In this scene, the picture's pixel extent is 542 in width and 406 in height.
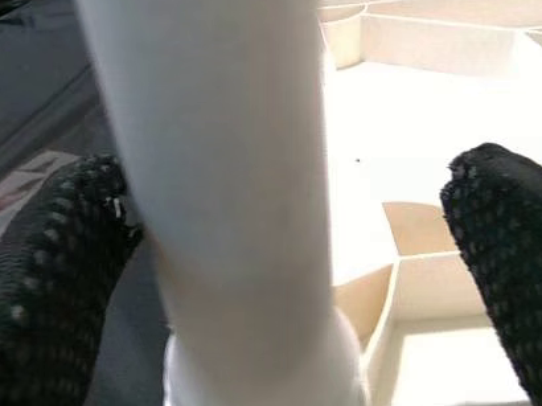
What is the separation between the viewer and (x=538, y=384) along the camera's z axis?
0.076m

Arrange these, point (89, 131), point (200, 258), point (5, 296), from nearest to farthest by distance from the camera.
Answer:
point (5, 296) → point (200, 258) → point (89, 131)

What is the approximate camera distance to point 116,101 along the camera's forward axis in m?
0.075

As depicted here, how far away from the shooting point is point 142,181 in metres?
0.079

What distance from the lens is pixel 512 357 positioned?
0.082 metres

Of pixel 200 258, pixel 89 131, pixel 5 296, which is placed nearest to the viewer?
pixel 5 296

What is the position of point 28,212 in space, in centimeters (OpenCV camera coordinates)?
(-3.6, 0.1, 7.7)

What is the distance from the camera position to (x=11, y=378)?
0.060 meters

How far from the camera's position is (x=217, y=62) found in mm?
69

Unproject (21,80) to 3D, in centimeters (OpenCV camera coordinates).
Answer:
(-21.7, -10.7, 44.7)

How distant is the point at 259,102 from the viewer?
7.2cm

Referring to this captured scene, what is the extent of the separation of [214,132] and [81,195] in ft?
0.081

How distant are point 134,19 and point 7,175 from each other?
1.004 ft

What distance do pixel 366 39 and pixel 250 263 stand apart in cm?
29.7

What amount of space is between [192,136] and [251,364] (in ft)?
0.143

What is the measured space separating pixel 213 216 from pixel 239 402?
40 mm

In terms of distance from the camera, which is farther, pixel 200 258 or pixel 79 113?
pixel 79 113

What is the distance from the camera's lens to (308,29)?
0.076 metres

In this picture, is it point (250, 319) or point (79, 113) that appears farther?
point (79, 113)

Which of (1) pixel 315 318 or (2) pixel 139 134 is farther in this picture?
(1) pixel 315 318

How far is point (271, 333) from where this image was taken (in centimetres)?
9.0

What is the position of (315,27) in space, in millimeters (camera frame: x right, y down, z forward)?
(6, -26, 77)

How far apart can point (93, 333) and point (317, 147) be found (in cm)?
4.2
